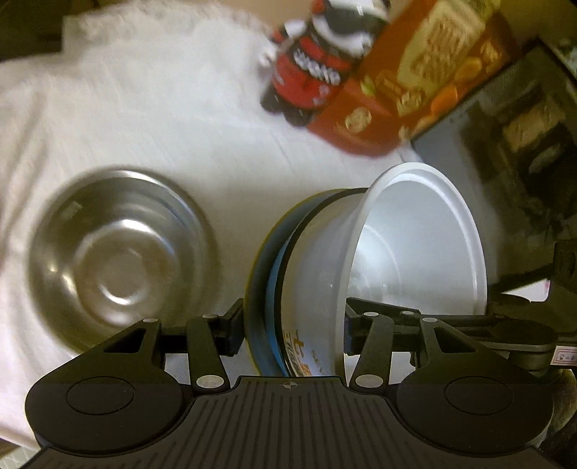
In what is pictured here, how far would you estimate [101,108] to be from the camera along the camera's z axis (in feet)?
0.839

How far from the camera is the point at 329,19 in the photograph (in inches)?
9.10

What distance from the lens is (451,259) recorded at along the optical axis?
0.155m

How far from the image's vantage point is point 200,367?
6.4cm

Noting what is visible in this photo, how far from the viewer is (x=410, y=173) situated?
0.127m

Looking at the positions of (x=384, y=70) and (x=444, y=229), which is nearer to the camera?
(x=444, y=229)

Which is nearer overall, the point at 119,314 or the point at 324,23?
the point at 119,314

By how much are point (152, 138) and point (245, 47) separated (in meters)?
0.200

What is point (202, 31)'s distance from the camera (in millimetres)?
290

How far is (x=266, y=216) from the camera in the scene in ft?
1.086

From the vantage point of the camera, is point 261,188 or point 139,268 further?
point 261,188

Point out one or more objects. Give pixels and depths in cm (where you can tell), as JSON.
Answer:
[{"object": "yellow plate", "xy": [252, 289]}, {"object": "white tablecloth", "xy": [144, 119], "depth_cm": 29.3}, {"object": "steel bowl", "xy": [115, 260], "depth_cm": 22.5}, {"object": "dark appliance", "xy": [504, 144], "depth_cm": 35.2}, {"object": "white plastic bowl", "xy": [414, 253], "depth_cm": 17.5}, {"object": "orange snack box", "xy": [396, 90], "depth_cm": 30.3}]

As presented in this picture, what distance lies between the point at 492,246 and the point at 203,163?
46.2cm

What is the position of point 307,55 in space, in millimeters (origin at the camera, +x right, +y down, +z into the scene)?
(24, -231, 285)

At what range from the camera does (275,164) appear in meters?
0.366

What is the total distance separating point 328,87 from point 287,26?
104mm

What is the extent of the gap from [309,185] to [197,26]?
29.5 cm

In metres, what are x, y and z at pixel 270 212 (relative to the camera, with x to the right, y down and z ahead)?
(-0.023, -0.031, 0.336)
